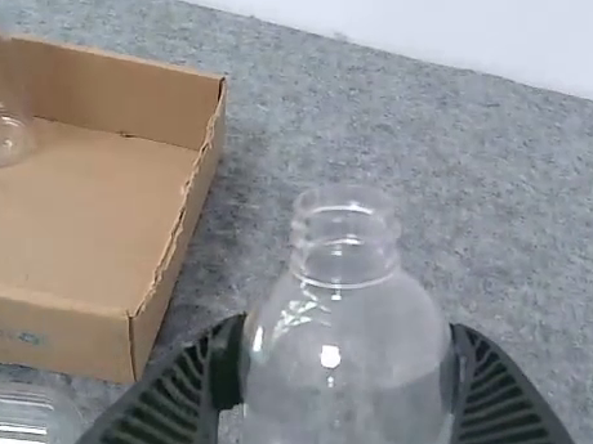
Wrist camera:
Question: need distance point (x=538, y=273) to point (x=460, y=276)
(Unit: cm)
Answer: 5.8 centimeters

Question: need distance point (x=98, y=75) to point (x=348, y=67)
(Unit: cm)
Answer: 22.0 centimeters

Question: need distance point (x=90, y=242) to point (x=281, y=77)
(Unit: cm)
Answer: 22.6 centimeters

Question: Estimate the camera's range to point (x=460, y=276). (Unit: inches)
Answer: 15.0 inches

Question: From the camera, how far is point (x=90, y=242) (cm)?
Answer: 34.5 centimeters

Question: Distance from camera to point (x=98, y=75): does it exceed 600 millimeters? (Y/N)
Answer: N

